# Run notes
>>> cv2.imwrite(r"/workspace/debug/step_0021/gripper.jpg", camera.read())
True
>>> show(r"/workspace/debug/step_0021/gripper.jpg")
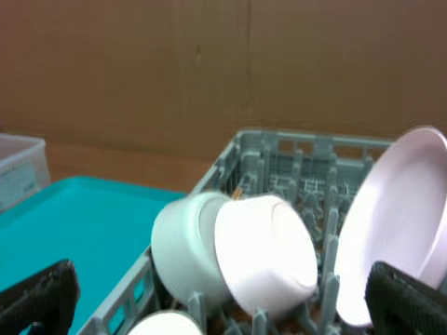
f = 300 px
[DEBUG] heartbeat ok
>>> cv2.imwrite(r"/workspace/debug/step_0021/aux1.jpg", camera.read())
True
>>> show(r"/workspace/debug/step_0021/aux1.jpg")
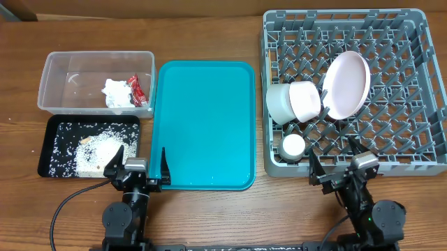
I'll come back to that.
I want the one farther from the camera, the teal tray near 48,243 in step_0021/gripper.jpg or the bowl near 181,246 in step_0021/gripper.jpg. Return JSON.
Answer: {"answer": "teal tray"}
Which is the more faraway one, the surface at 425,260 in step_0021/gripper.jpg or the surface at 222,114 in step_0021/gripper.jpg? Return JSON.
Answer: {"answer": "surface at 222,114 in step_0021/gripper.jpg"}
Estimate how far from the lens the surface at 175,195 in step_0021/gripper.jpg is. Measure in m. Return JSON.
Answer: {"answer_m": 0.523}
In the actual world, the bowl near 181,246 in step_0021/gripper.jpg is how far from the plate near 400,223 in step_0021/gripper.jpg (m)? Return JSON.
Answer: {"answer_m": 0.215}
